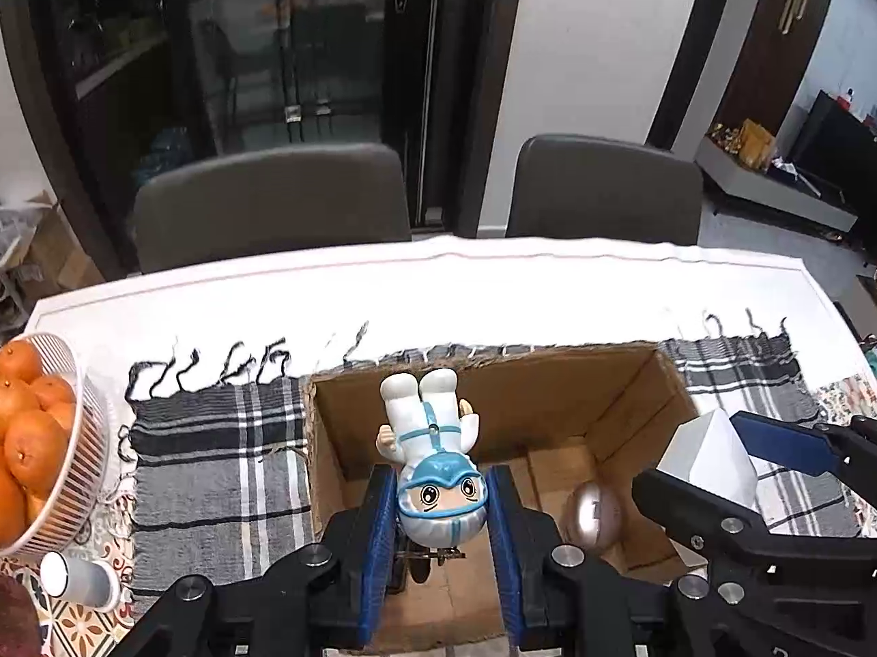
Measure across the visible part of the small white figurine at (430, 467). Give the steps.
Real span ≈ 5.0 cm
Edges: (421, 380), (440, 547)
Apparent span = √((440 − 421)² + (547 − 380)²) = 168 px
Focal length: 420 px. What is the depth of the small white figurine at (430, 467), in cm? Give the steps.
Distance = focal length × real span ÷ apparent span = 420 × 5.0 ÷ 168 = 12.5 cm
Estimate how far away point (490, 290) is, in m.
0.48
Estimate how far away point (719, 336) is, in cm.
48.3
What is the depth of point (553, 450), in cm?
36.0
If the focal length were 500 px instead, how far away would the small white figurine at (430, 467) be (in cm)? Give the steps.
Distance = focal length × real span ÷ apparent span = 500 × 5.0 ÷ 168 = 14.9 cm
